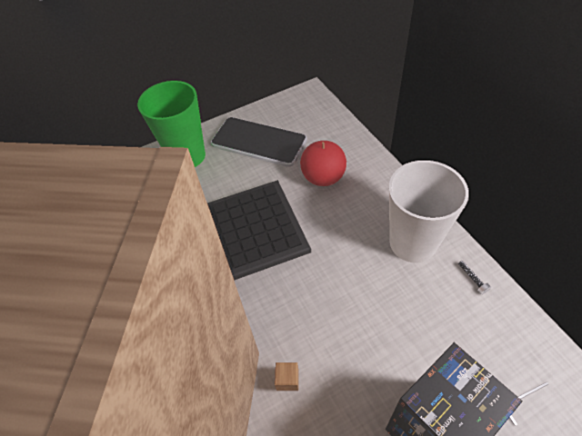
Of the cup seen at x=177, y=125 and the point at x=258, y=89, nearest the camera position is the cup seen at x=177, y=125.
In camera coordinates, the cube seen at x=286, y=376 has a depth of 48.4 centimetres.
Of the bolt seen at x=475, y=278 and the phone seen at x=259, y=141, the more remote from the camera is the phone.
